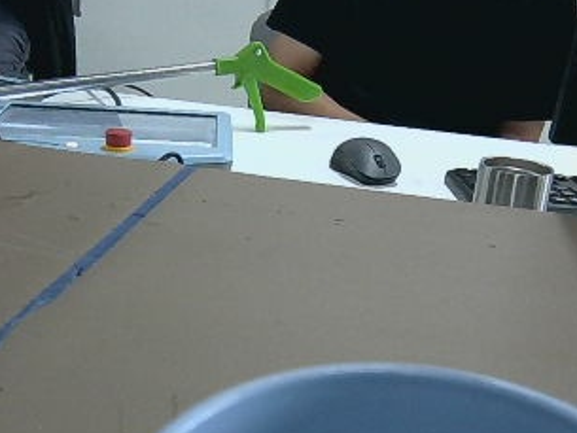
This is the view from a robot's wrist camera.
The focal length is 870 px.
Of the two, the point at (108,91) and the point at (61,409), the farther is the point at (108,91).
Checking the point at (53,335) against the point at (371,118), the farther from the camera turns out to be the point at (371,118).
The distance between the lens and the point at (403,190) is 102.3 cm.
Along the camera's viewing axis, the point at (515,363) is 40.7 cm out.
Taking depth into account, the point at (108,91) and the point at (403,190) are 48.5 cm apart.
